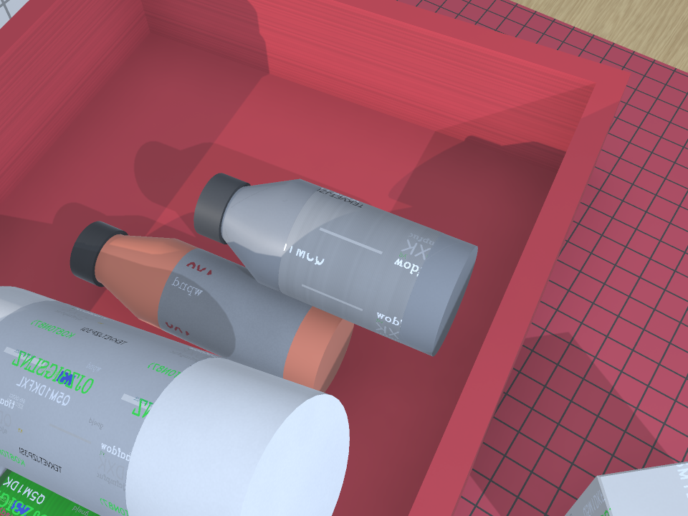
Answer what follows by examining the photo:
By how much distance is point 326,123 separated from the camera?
472 millimetres

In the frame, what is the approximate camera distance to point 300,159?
1.503ft

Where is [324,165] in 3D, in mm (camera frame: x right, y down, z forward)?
(-11, -52, 456)

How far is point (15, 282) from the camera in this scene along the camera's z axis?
41.8 centimetres

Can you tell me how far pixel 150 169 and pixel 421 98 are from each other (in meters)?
0.157

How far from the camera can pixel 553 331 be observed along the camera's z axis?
1.314 ft

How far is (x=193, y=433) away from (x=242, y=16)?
304mm

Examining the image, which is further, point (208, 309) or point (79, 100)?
point (79, 100)

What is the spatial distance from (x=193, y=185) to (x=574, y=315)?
0.215 metres

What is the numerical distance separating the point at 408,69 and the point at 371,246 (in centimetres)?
14.9

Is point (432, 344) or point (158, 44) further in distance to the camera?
point (158, 44)

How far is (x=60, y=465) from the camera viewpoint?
24.6cm

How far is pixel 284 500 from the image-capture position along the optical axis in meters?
0.233

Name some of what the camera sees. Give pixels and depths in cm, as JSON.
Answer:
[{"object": "bottle", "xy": [213, 304], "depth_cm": 36.2}]

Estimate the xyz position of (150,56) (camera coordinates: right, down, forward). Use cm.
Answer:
(-12.1, -12.5, 50.4)

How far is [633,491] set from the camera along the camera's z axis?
27.2 cm

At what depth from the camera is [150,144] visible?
46.6 centimetres

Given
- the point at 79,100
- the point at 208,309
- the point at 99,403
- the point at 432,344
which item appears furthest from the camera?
the point at 79,100
